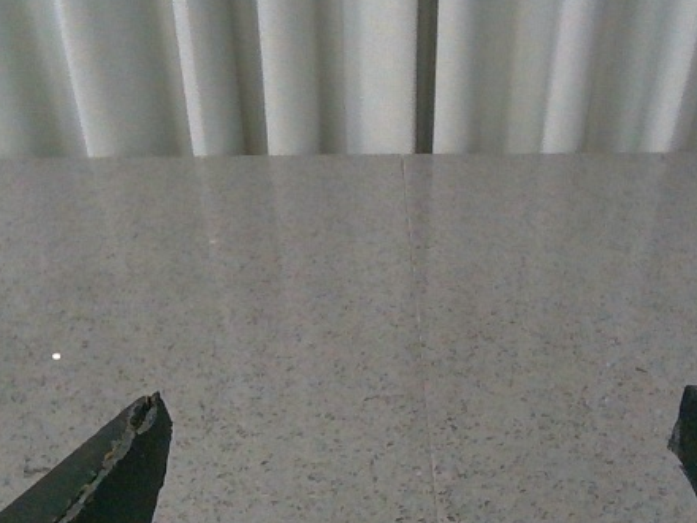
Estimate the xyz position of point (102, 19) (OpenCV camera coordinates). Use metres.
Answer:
(-0.245, -0.241, 0.629)

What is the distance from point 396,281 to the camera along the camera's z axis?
440 mm

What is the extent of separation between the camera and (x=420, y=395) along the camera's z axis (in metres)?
0.337

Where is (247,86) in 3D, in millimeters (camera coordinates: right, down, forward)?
(-108, -189, 682)

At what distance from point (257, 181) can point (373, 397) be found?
0.318m

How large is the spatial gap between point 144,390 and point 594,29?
1.739ft

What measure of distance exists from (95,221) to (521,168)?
0.399 metres

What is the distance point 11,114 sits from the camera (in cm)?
68.5

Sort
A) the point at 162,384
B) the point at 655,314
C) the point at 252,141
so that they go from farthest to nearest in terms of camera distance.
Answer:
the point at 252,141 > the point at 655,314 > the point at 162,384

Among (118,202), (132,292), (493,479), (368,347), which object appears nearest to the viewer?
(493,479)

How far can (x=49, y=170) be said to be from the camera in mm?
636

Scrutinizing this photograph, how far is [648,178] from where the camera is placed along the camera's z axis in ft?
1.961

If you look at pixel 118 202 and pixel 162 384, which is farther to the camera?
pixel 118 202

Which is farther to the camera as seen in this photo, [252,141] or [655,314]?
[252,141]

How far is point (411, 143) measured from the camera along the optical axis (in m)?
0.681

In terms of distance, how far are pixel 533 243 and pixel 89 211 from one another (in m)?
0.374

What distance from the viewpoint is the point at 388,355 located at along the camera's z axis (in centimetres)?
36.7

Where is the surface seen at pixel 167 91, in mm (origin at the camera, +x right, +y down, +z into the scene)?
(-199, -187, 694)

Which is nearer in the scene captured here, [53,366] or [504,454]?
[504,454]

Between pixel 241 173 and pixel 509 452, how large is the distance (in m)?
0.409

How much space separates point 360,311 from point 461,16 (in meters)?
0.351

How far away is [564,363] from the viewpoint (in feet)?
1.178

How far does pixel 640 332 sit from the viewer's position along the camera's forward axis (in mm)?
384
